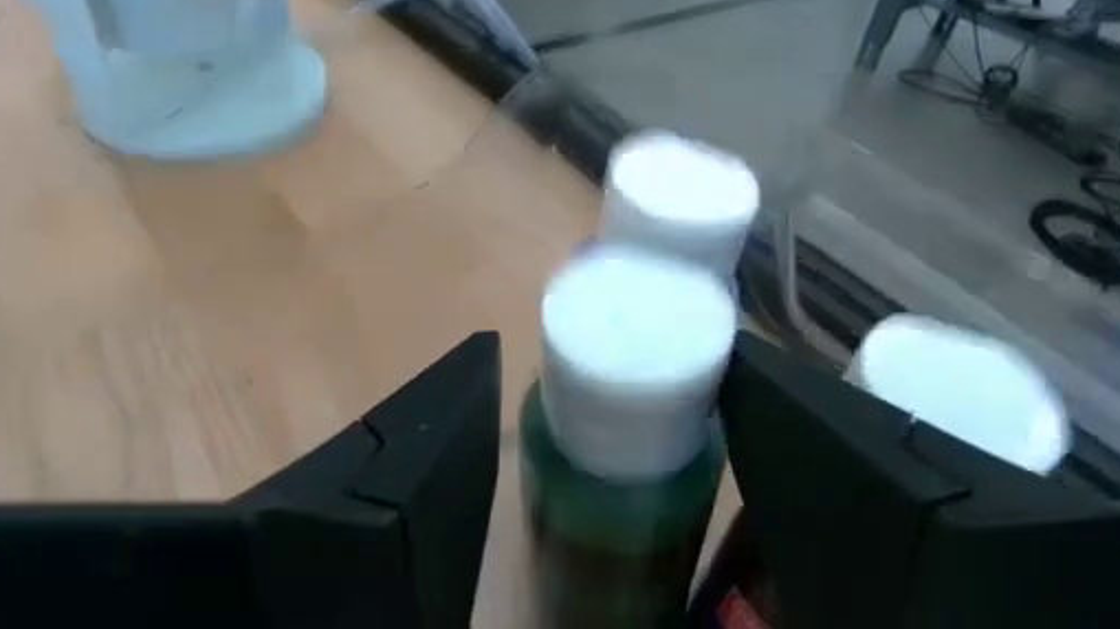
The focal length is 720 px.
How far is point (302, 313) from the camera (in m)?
0.234
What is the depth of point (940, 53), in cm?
229.5
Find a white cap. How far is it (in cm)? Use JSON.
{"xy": [639, 309], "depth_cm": 9.5}
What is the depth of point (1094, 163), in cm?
185.0
